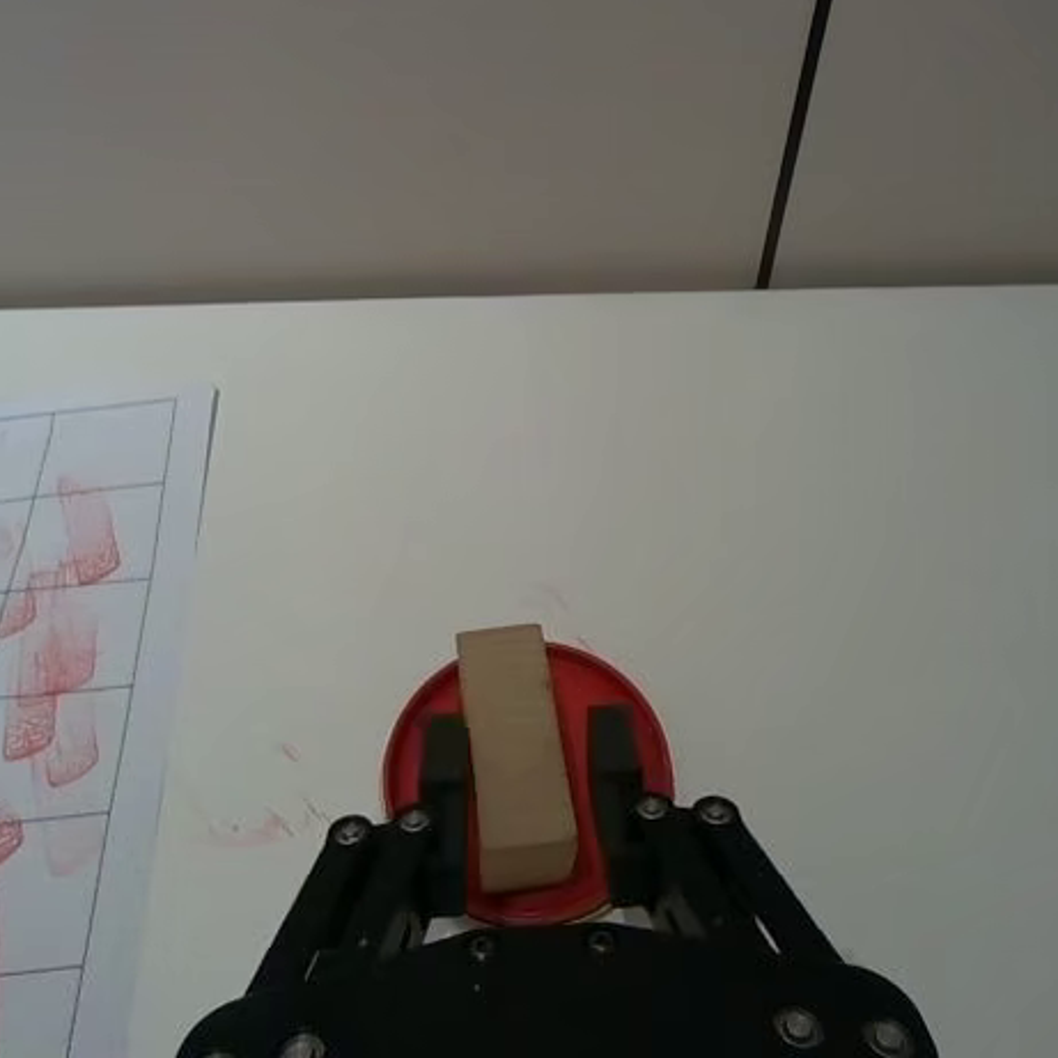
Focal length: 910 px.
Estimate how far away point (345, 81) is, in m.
0.263
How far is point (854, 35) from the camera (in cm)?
25.1
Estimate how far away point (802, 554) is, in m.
0.258
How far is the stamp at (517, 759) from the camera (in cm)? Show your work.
Real size ≈ 5.0 cm
Edges: (503, 627), (531, 887)
Size in pixels = √((531 − 503)² + (887 − 627)²) = 262 px
Distance = focal length × real size ÷ size in pixels = 910 × 5.0 ÷ 262 = 17.4 cm
